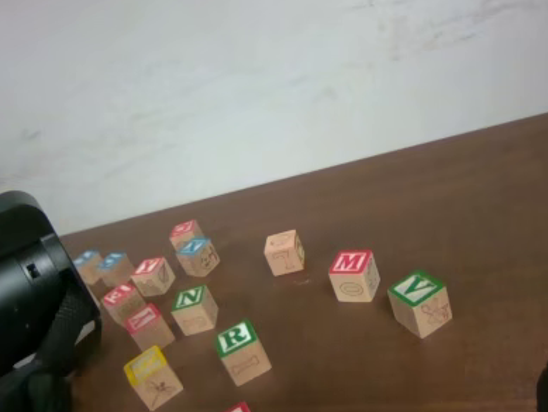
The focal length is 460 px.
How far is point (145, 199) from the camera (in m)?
0.716
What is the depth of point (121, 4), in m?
0.567
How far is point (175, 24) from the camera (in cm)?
56.9
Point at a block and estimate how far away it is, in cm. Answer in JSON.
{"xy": [420, 304], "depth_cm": 30.8}
